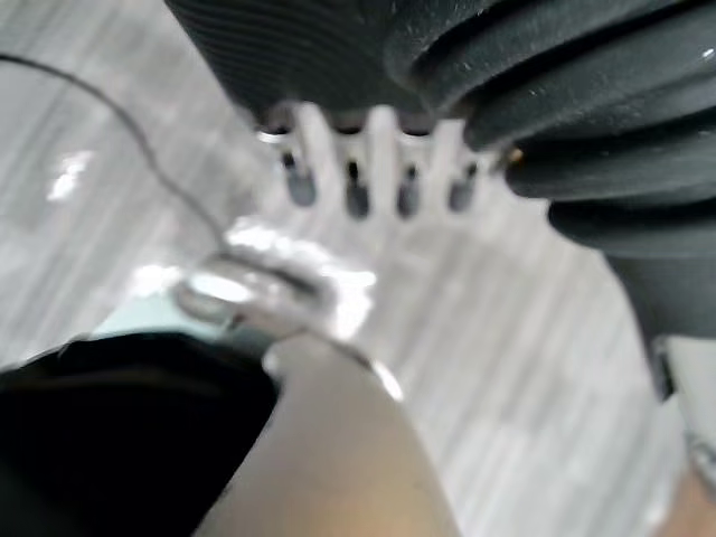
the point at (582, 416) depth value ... 32.9 in
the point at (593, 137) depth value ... 2.5 in
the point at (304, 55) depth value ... 2.9 in
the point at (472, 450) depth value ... 29.6 in
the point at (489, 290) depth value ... 27.8 in
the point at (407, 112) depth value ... 3.6 in
